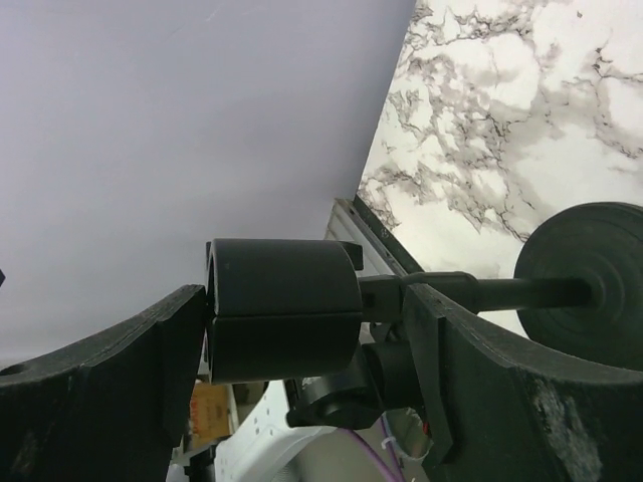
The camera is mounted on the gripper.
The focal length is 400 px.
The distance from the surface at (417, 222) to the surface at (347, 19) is 25.7 cm.
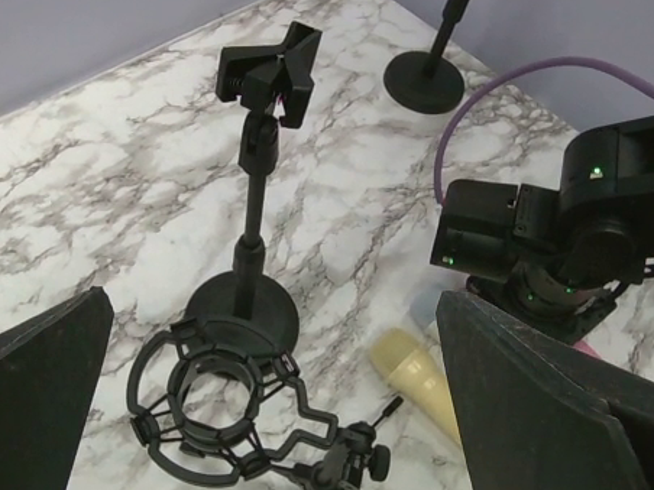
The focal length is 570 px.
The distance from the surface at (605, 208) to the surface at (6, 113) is 62.4 cm.
